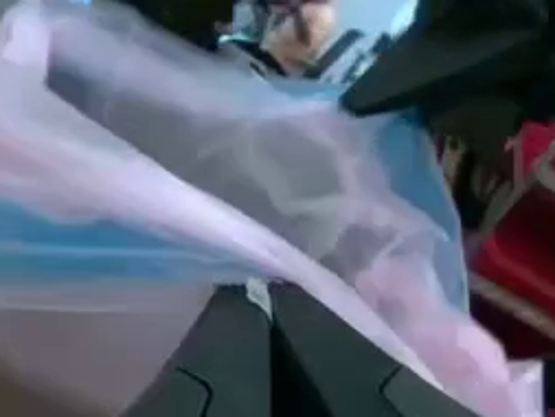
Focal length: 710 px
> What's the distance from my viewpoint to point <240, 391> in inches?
Somewhere near 2.7 in.
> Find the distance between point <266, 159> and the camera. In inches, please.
10.9 in or so.
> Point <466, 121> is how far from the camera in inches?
Approximately 12.6 in.
